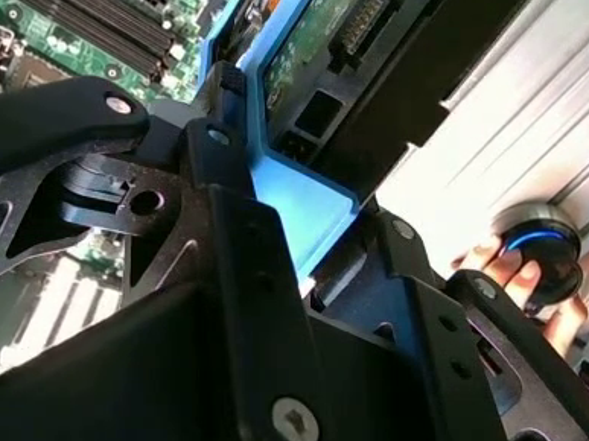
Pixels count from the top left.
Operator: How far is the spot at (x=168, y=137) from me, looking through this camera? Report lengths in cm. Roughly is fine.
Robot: Looks like 12 centimetres.
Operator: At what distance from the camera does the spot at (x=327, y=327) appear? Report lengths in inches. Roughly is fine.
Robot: I'd say 4 inches.
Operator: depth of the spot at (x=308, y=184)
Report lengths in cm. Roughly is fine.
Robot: The depth is 13 centimetres.
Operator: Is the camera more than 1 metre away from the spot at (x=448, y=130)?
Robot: Nope.
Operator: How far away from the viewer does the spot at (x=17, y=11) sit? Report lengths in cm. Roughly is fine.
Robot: Approximately 37 centimetres.
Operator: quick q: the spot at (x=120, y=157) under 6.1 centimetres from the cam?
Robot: Nope.
